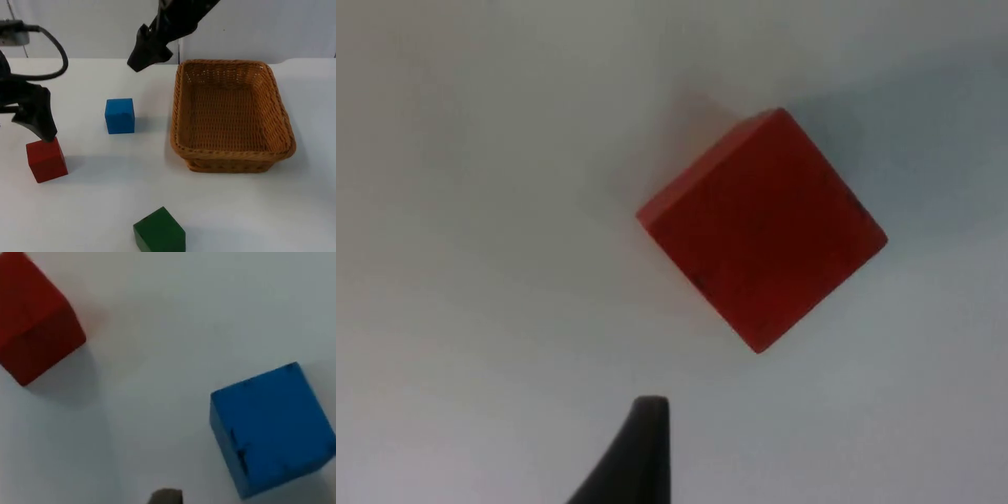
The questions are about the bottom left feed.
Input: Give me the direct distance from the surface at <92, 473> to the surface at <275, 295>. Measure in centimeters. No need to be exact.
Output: 16 centimeters.
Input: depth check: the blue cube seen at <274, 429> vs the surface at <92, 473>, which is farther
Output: The surface at <92, 473>.
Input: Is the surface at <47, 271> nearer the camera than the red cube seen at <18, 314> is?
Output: Nope.
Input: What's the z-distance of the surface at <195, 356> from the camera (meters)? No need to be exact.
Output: 0.32 meters.
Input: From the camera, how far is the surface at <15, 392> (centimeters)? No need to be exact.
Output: 31 centimeters.
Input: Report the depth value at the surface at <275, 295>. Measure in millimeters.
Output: 330 millimeters.
